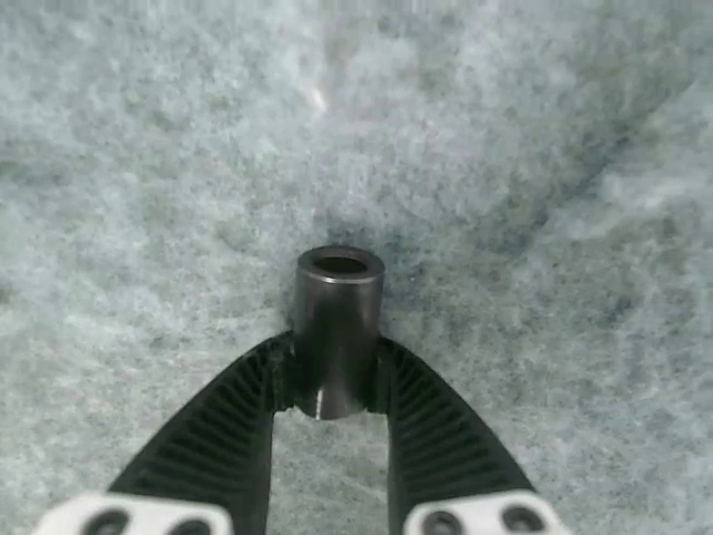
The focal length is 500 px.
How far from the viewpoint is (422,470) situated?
0.086 m

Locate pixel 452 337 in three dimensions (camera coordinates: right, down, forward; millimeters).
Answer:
(21, 17, 125)

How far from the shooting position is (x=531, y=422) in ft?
0.433

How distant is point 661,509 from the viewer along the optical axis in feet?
0.464

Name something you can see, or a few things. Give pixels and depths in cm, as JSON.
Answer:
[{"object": "grey carpet", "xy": [535, 167], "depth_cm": 11.4}, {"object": "dark sleeve", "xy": [337, 323], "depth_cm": 10.2}]

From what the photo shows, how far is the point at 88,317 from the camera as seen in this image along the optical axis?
0.120 meters

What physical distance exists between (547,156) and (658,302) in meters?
0.047

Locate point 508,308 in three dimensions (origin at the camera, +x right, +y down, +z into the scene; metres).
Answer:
(0.035, 0.010, 0.123)

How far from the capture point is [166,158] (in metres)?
0.111

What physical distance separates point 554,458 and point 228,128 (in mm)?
117

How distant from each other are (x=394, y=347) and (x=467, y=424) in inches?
1.14

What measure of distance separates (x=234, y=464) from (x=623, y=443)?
104 mm

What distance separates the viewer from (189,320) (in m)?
0.121

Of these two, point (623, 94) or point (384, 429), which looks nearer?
point (623, 94)

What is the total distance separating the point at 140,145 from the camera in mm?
110

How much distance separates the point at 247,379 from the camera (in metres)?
0.105

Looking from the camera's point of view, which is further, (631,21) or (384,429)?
(384,429)
